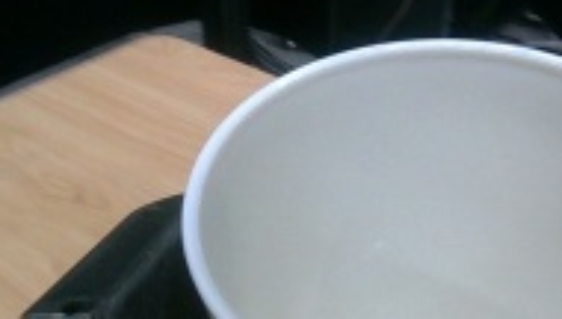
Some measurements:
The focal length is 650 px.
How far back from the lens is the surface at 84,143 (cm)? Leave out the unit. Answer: 48.1
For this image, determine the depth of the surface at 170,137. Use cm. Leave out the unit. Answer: 48.7
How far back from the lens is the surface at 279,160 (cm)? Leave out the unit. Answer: 9.6
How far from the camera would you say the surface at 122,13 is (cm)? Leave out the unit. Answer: 146.4
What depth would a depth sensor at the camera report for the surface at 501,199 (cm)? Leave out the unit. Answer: 11.1
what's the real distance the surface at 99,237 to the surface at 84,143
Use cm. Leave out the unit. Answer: 10.6
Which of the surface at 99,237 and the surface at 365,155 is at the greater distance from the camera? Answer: surface at 99,237
